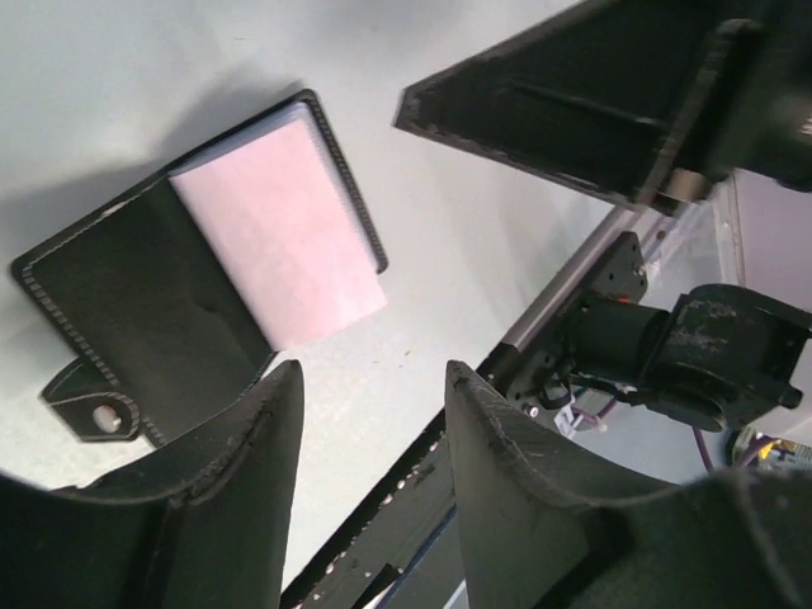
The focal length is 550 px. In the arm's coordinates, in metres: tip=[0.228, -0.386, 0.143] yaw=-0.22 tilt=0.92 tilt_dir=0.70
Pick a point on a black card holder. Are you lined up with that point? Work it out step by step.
Black card holder: at (123, 279)
Where the gripper would land if lowered straight down: (208, 308)
Error right in the picture ≈ -0.034 m
Error up in the picture ≈ 0.016 m
Picture right, in the arm's axes = (cos(yaw), sin(yaw)) = (cos(-0.22), sin(-0.22)) = (0.976, -0.218)
Picture up, in the arm's axes = (-sin(yaw), cos(yaw)) = (0.218, 0.976)
Move = error right × picture right + error up × picture up = -0.034 × (0.976, -0.218) + 0.016 × (0.218, 0.976) = (-0.030, 0.023) m
Target = tip + move = (0.228, -0.386) + (-0.030, 0.023) = (0.198, -0.363) m
Length of the move = √((-0.030)² + 0.023²) = 0.038 m
Lined up (within 0.02 m)? 0.038 ≥ 0.02, so no
